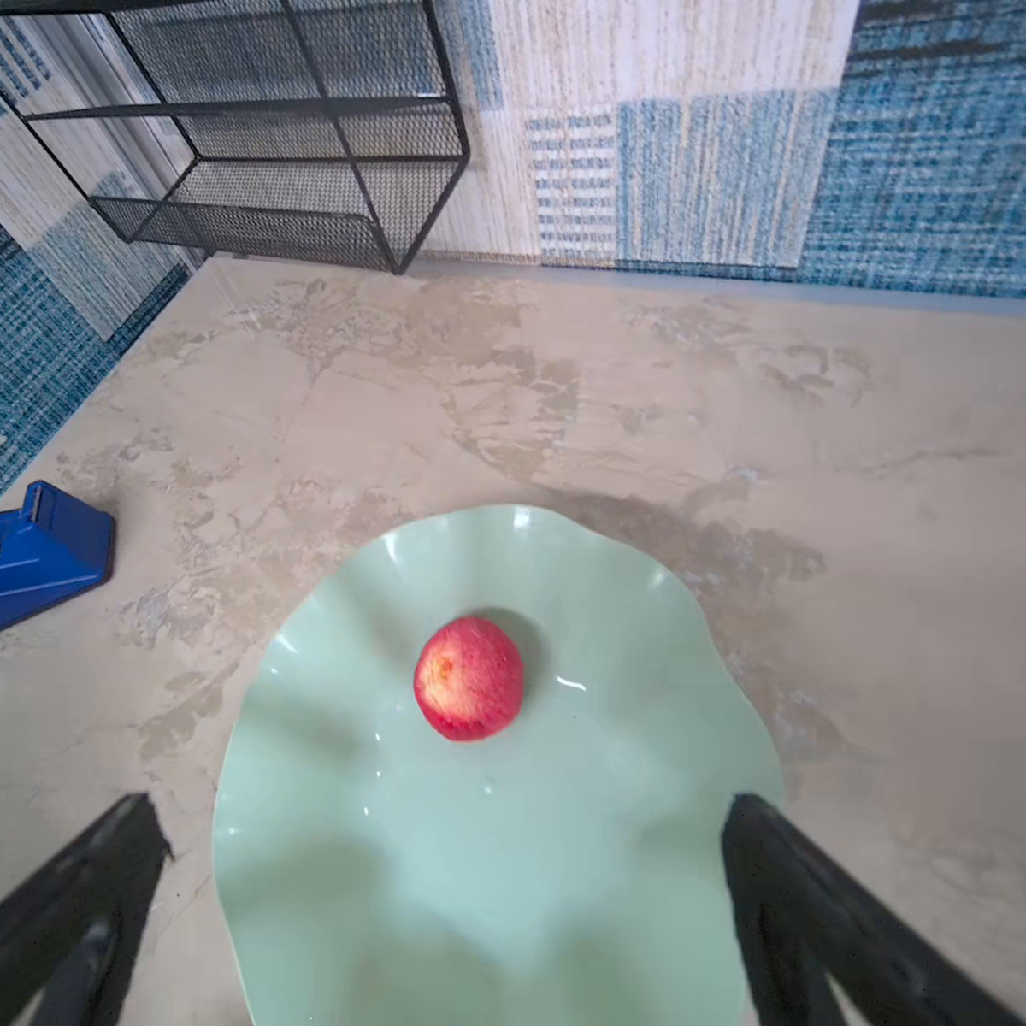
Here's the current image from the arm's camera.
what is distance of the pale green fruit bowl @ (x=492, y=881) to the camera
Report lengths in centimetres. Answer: 25.9 cm
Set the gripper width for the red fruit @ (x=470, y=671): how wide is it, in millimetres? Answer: 52 mm
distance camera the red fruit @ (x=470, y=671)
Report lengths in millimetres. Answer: 267 mm
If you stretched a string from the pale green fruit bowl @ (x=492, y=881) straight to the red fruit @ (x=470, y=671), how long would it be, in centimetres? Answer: 8.7 cm
